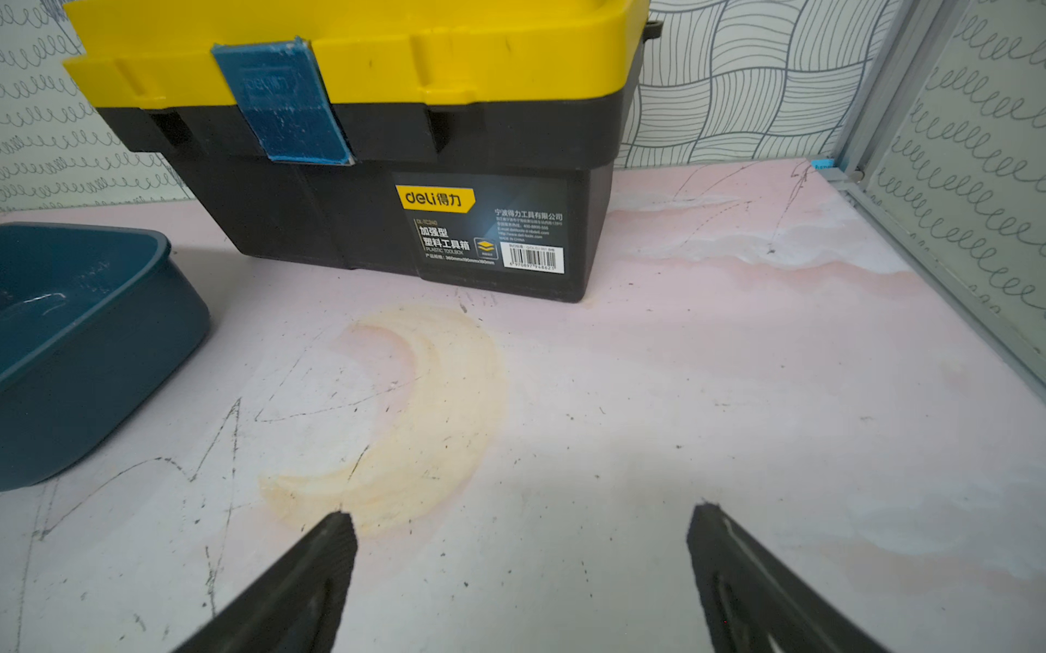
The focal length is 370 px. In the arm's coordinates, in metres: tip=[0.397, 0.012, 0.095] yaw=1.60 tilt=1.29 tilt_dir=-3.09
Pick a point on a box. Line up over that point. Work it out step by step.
Box: at (85, 338)
Going straight down, the gripper lands at: (537, 605)
Gap right in the picture ~ -0.243 m
Gap up in the picture ~ 0.104 m
Picture right, in the arm's axes = (cos(yaw), sin(yaw)) = (cos(1.60), sin(1.60)) = (-0.029, 1.000)
Picture up, in the arm's axes = (-sin(yaw), cos(yaw)) = (-1.000, -0.029)
Move = gap right * picture right + gap up * picture up = -0.243 * (-0.029, 1.000) + 0.104 * (-1.000, -0.029) = (-0.097, -0.246) m
New position = tip + move = (0.397, 0.012) + (-0.097, -0.246) = (0.300, -0.234) m
Distance to move = sqrt((-0.097)**2 + (-0.246)**2) = 0.264 m
Lined up before moving (within 0.02 m)? 0.264 >= 0.02, so no
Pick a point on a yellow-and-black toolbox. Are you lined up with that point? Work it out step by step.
Yellow-and-black toolbox: at (362, 141)
Going straight down, the gripper lands at: (537, 605)
Gap right in the picture ~ -0.083 m
Gap up in the picture ~ 0.172 m
Picture right, in the arm's axes = (cos(yaw), sin(yaw)) = (cos(1.60), sin(1.60)) = (-0.029, 1.000)
Picture up, in the arm's axes = (-sin(yaw), cos(yaw)) = (-1.000, -0.029)
Move = gap right * picture right + gap up * picture up = -0.083 * (-0.029, 1.000) + 0.172 * (-1.000, -0.029) = (-0.170, -0.088) m
New position = tip + move = (0.397, 0.012) + (-0.170, -0.088) = (0.227, -0.076) m
Distance to move = sqrt((-0.170)**2 + (-0.088)**2) = 0.191 m
Lined up (within 0.02 m)? 0.191 >= 0.02, so no
